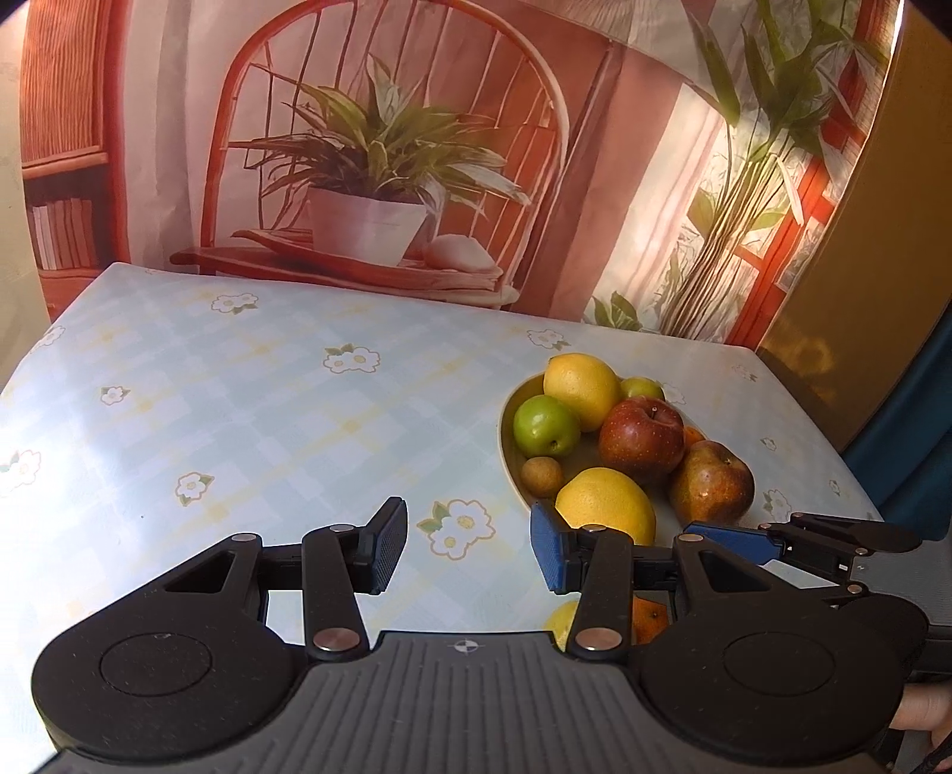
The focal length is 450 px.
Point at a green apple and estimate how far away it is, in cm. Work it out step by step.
Pixel: (547, 428)
Edge pixels: (513, 426), (579, 425)
Apparent size = √((579 − 513)² + (426 − 425)²) = 66 px
Actual size ≈ 4.4 cm
Distance = focal length × actual size / apparent size = 450 × 4.4 / 66 = 30.0 cm
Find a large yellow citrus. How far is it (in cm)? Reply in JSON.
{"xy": [600, 495], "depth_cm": 23.0}
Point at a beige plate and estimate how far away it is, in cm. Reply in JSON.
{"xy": [507, 447], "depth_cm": 27.9}
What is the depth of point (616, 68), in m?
0.377
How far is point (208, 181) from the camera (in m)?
0.410
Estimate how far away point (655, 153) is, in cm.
46.0
